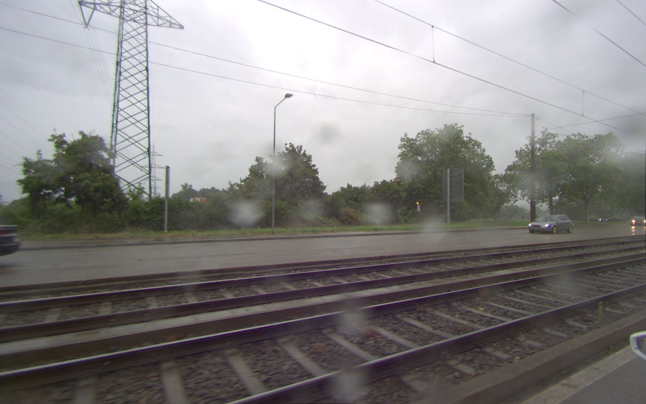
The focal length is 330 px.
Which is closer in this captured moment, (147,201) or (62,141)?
(62,141)

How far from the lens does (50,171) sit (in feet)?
56.2

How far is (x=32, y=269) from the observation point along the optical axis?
27.3ft

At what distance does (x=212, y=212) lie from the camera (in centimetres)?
2326

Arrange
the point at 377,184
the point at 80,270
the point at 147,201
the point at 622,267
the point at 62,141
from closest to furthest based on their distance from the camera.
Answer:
the point at 80,270, the point at 622,267, the point at 62,141, the point at 147,201, the point at 377,184

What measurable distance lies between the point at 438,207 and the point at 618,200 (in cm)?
4411

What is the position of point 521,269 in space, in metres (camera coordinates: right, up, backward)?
(5.08, -1.63, -8.59)

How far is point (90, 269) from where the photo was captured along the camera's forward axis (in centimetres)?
822

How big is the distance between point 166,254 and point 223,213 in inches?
495

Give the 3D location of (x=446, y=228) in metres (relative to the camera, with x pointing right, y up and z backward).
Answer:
(9.92, -1.90, -27.21)

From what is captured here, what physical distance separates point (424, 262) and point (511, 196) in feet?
163

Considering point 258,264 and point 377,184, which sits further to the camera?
point 377,184

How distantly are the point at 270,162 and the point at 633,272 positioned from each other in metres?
30.7

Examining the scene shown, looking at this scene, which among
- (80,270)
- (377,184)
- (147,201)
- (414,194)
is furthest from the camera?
(414,194)

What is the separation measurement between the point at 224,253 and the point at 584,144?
2416 inches

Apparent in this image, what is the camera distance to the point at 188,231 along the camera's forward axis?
20.1 m

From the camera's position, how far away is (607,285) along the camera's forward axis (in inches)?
291

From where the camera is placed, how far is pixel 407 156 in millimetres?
54401

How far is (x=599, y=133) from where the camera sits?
168 ft

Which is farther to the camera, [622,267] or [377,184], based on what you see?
[377,184]

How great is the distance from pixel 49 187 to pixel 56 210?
4377 millimetres

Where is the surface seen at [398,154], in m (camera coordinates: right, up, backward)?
(12.77, 8.42, -58.05)

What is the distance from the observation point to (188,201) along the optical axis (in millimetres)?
22760
